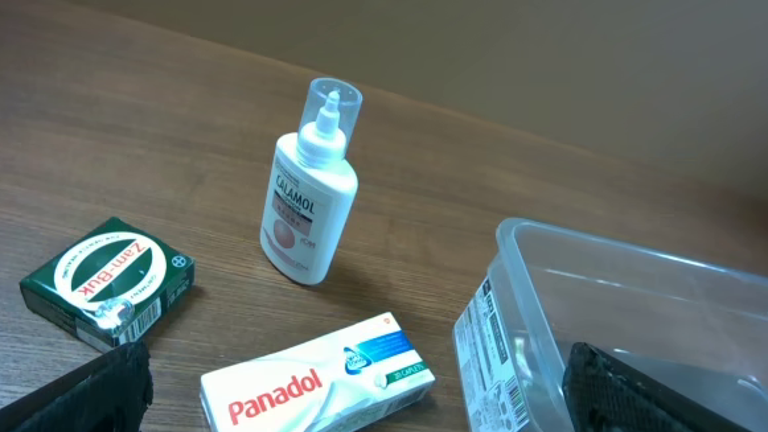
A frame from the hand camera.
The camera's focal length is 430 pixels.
(1) Would the hand remain short of the white Calamol bottle following a 30 centimetres forward move along its axis? (yes/no)
Solution: no
(2) Is the white Calamol bottle on the gripper's line, within 2 centimetres? (yes/no)
Solution: no
(3) What is the forward (approach-axis) distance from the jaw tips to the green Zam-Buk box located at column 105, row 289? Give it in cm. Leave out the unit.
Solution: 11.7
(4) How far ahead of the fingertips is the container located at column 672, row 311, measured along the gripper's pointing direction? Give it in cm. Leave out the unit.
Solution: 16.5
(5) Is the green Zam-Buk box to your left, gripper-wise? (yes/no)
Solution: yes
(6) The gripper needs to line up with the container located at column 672, row 311; what side-to-side move does that take? Give it in cm. Leave out the unit. Use signs: + is right.
Solution: 21.5
